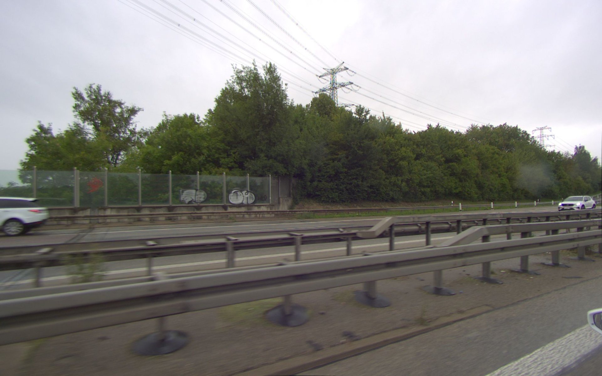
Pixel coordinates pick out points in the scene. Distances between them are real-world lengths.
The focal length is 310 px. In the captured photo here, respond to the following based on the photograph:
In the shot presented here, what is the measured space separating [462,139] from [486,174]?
1073 centimetres

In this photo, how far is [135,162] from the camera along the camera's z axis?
1054 inches

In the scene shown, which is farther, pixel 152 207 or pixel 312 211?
pixel 312 211

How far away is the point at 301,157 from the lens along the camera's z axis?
30.7m

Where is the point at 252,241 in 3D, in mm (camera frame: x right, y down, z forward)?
(-996, 964, 6005)

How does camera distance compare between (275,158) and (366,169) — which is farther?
(366,169)

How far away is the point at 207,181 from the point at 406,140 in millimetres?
28542

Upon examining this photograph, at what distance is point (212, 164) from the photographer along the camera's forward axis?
2711cm

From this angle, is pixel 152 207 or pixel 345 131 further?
pixel 345 131

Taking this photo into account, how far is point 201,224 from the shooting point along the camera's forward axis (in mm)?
17767

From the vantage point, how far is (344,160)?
1348 inches

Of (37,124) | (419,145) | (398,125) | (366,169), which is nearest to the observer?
(37,124)

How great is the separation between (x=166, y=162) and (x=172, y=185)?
2746 mm

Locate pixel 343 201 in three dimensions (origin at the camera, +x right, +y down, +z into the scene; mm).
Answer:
(4536, 1239, 34804)

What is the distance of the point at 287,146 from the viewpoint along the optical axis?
2872cm

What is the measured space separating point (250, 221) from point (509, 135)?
80057mm

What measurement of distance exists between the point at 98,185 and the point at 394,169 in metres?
32.1

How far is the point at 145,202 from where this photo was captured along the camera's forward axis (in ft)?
72.3

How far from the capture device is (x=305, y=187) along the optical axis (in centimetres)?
3320

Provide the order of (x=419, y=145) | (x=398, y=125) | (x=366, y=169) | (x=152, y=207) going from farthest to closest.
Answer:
(x=398, y=125), (x=419, y=145), (x=366, y=169), (x=152, y=207)

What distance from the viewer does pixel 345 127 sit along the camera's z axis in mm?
35328

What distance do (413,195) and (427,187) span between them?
4.00 metres

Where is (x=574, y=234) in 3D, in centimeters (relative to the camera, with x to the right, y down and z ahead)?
(598, 93, 680)
